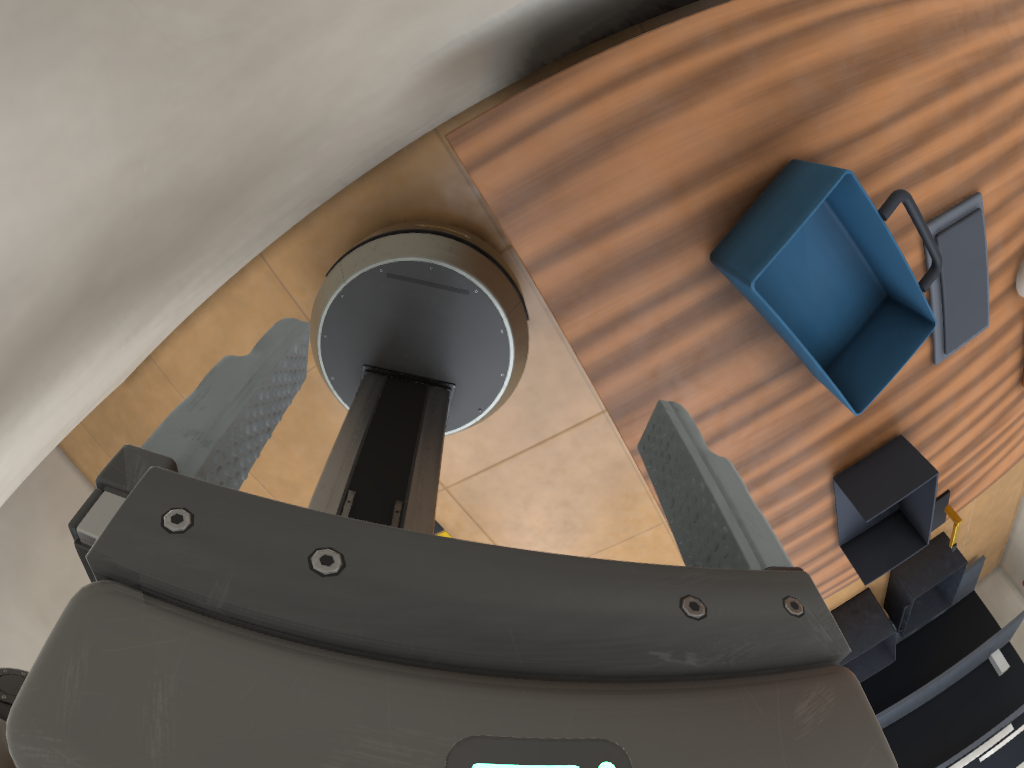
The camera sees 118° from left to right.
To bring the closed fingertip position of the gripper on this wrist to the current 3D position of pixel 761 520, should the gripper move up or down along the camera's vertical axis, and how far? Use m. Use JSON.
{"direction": "down", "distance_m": 0.032}

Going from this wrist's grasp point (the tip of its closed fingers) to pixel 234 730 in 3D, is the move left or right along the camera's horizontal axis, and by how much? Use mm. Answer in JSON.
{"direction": "left", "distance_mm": 17}

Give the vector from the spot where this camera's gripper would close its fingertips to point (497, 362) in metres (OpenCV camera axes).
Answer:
(-0.026, -0.052, 1.018)

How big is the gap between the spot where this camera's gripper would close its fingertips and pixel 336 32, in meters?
0.197

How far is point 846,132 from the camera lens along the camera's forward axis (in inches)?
14.81

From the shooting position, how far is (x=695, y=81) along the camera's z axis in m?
0.361

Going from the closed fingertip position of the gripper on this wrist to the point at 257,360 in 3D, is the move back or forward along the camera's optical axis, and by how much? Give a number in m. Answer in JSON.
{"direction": "back", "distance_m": 0.041}

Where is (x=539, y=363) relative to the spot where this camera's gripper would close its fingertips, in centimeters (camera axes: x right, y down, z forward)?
(9.0, -6.2, 130.9)

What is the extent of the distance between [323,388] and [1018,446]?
1.816m

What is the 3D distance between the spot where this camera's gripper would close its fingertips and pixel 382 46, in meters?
0.254

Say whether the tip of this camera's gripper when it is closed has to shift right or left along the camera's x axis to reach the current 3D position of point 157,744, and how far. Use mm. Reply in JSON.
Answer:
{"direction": "left", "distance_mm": 23}

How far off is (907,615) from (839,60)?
3135mm

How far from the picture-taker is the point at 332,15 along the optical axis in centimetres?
17.0

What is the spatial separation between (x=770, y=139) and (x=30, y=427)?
973 mm

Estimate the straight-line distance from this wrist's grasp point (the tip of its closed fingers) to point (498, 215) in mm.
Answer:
304

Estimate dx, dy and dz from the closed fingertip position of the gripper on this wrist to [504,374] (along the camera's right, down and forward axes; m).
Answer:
(-0.009, -0.024, 1.034)

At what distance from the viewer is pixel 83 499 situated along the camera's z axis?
1.567 m

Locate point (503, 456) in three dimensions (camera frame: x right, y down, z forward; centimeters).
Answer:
(-2.8, 23.8, 161.9)

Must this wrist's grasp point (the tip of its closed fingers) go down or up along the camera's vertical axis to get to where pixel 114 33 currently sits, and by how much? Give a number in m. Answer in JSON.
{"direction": "up", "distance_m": 0.097}

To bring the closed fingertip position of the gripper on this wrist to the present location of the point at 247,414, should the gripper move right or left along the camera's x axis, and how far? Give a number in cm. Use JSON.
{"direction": "left", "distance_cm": 4.9}
